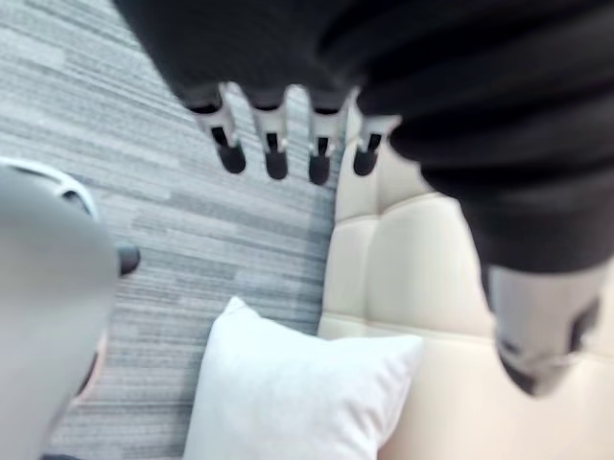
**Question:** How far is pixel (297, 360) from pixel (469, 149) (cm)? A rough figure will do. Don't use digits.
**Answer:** Thirty-five centimetres

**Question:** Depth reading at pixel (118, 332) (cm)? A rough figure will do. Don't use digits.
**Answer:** Fifty-one centimetres

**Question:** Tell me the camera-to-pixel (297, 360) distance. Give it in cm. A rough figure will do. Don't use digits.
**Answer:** Thirty-seven centimetres

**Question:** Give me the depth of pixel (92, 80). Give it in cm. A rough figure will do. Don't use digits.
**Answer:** Fifty-two centimetres

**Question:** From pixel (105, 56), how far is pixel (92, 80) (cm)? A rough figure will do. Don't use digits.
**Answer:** Six centimetres

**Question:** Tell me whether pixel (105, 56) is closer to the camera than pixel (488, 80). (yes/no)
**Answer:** No

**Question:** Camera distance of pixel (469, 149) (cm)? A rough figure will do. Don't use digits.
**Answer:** Six centimetres

